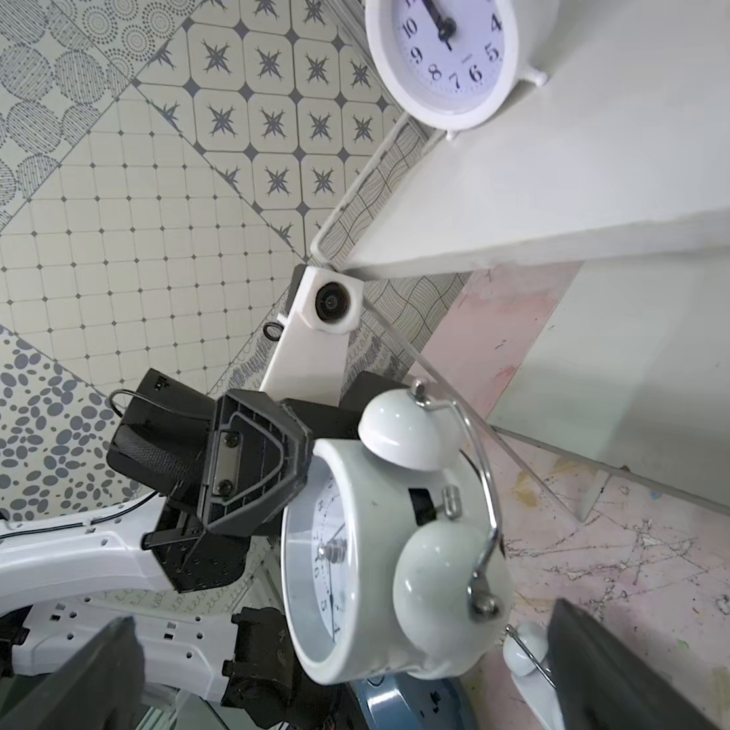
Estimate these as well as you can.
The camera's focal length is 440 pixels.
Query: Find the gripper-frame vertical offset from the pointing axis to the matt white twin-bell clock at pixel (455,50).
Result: 13.1 centimeters up
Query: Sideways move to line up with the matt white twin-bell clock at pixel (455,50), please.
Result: 5.7 centimeters right
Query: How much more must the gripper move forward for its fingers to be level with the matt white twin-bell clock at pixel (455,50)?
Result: 21.8 centimeters
